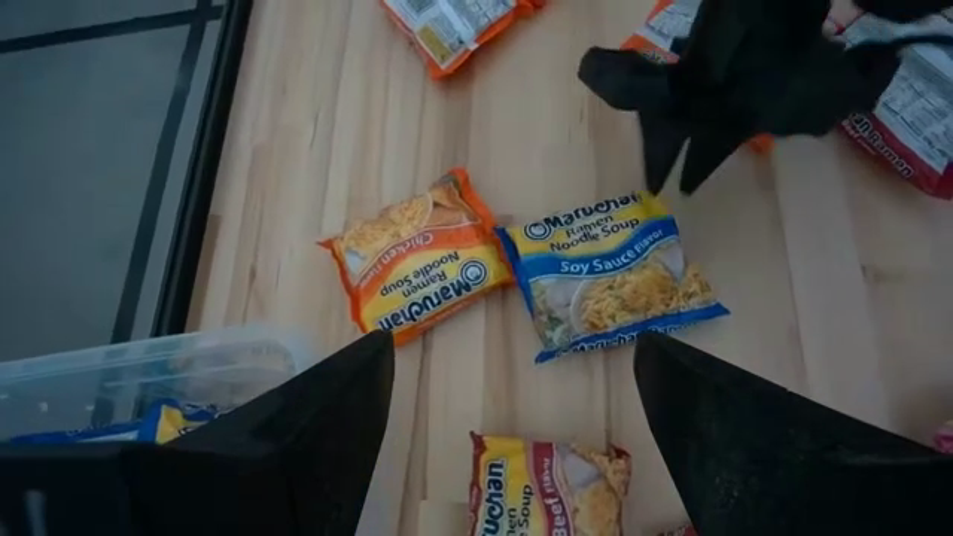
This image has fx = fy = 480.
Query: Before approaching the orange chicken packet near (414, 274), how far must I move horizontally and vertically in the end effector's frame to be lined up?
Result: left 6.3 centimeters, down 7.7 centimeters
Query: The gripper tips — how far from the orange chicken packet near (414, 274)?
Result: 28.1 centimeters
